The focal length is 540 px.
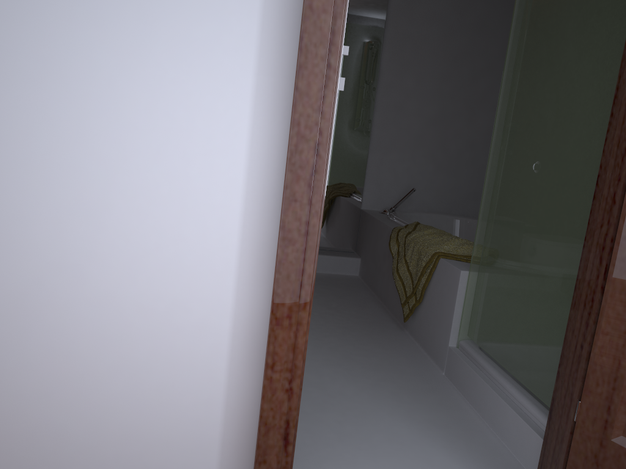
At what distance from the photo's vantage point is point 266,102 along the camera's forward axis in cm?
111

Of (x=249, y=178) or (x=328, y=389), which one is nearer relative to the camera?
(x=249, y=178)

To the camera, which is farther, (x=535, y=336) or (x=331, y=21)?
(x=535, y=336)

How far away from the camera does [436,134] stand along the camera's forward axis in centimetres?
389

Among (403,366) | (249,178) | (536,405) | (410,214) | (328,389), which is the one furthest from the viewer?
(410,214)

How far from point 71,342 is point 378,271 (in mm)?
2390

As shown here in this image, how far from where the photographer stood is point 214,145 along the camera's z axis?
1113 mm

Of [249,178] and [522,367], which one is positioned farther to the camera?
[522,367]

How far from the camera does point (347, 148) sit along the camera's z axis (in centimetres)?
380

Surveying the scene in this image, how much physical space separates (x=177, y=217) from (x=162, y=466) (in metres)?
0.58

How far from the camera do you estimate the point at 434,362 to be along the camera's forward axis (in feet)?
7.81

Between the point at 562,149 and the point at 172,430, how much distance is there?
1391 millimetres

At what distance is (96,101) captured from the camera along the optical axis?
1064 mm

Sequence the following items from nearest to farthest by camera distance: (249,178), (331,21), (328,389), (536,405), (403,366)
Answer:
(331,21) < (249,178) < (536,405) < (328,389) < (403,366)

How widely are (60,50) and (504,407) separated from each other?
1.63m

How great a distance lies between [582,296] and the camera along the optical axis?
135 centimetres

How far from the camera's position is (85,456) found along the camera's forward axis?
3.93 ft

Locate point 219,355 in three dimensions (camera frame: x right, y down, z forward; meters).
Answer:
(-0.21, 0.27, 1.20)

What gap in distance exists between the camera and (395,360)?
7.75ft

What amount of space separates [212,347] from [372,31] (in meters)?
3.03

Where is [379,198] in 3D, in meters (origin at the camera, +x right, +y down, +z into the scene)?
(0.48, -0.26, 3.92)

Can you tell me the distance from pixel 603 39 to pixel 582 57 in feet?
0.29

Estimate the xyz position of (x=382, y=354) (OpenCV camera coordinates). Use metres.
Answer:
(0.31, 0.54, 2.42)
